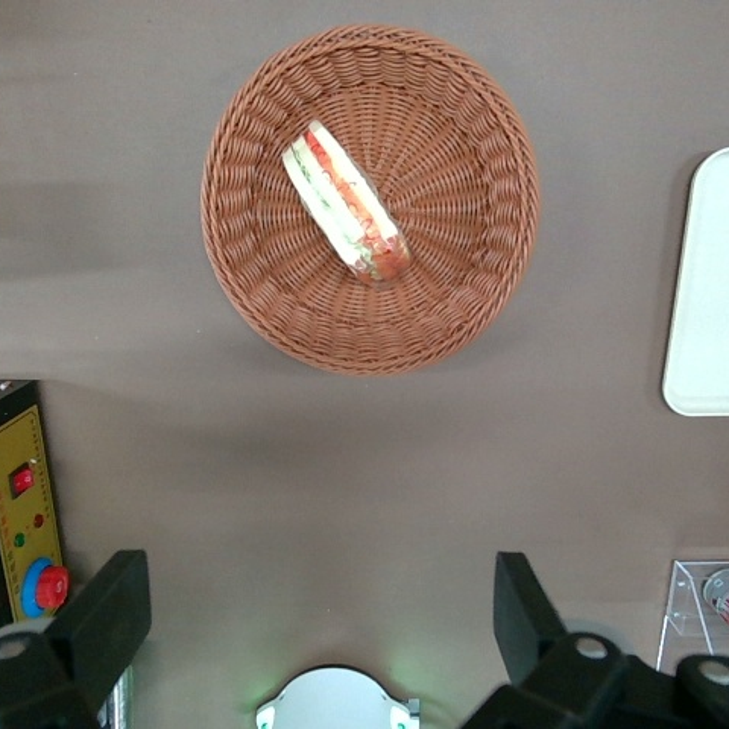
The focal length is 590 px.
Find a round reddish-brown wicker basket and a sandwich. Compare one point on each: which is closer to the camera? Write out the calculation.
Round reddish-brown wicker basket: at (473, 289), depth ≈ 55.5 cm
Sandwich: at (343, 204), depth ≈ 46.3 cm
Compare the depths: 46.3 < 55.5
Closer to the camera: sandwich
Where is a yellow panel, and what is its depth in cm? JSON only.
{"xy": [11, 485], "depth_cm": 55.0}
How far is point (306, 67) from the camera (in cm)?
48.7
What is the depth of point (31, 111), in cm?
53.6
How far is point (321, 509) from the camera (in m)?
0.651
